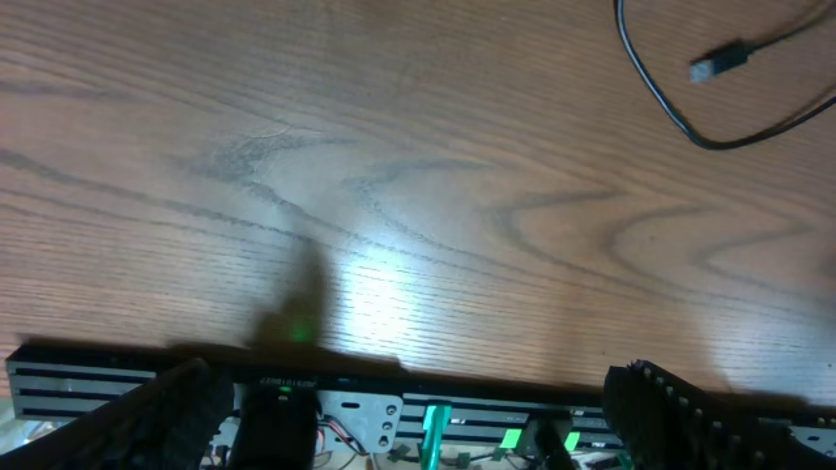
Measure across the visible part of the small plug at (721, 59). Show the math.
Real size ≈ 4.5 cm
Opposite edges: (690, 73), (750, 47)
Apparent size = √((750 - 690)² + (73 - 47)²) = 65 px
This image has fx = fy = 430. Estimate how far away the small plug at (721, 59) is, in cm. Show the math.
Distance = focal length × real size / apparent size = 430 × 4.5 / 65 = 29.8 cm
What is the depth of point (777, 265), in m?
0.391
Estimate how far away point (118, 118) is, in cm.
27.5
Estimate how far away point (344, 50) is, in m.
0.275
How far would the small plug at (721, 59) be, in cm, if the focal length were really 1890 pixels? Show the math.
Distance = focal length × real size / apparent size = 1890 × 4.5 / 65 = 130.8 cm
